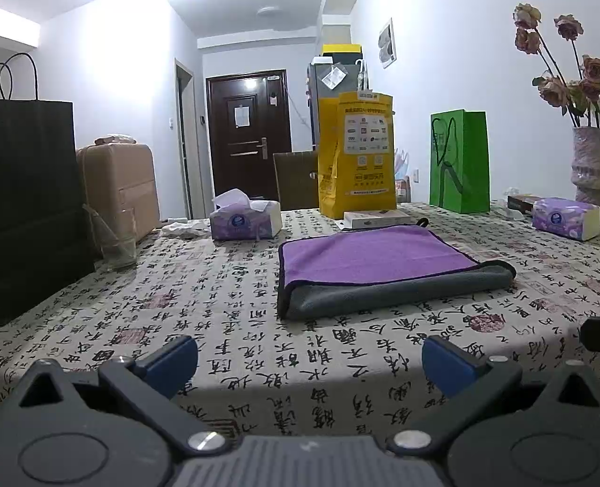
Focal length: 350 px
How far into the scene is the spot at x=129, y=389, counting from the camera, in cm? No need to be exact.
7 cm
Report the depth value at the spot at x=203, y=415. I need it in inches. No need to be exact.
10 in
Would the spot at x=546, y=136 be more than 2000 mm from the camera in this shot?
No
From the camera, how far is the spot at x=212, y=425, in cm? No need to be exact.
26 cm
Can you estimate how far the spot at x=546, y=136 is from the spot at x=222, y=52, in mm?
4751 mm
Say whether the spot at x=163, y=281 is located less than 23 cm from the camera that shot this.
No
